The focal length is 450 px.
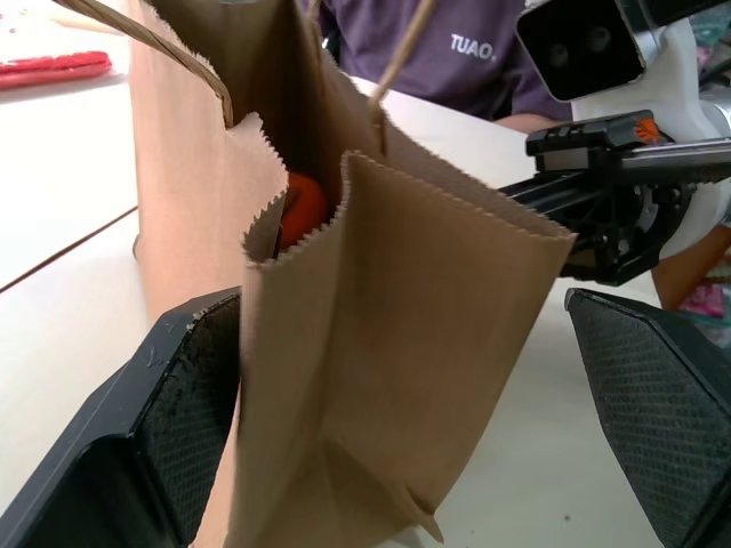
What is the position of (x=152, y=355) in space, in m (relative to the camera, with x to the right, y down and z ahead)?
(-0.031, 0.012, 0.066)

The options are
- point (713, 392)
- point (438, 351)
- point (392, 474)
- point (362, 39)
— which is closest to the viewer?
point (713, 392)

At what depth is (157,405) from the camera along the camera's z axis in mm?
60

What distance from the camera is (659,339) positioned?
70 millimetres

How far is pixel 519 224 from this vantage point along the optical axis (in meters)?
0.091

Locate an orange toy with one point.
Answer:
(300, 209)

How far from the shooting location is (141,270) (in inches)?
9.82

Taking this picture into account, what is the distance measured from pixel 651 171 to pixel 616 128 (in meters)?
0.020

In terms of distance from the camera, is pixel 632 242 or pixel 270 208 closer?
pixel 270 208

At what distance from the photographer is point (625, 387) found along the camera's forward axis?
0.079 metres

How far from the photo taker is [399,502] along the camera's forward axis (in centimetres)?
15.7

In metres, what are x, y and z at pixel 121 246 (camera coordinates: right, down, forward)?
(-0.147, -0.016, 0.270)

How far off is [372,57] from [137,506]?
2.988 feet

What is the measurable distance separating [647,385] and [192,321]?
74mm

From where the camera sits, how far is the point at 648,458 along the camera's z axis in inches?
2.81

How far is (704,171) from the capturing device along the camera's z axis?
0.132m

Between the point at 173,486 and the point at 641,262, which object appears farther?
the point at 641,262

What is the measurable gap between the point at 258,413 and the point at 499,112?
873mm
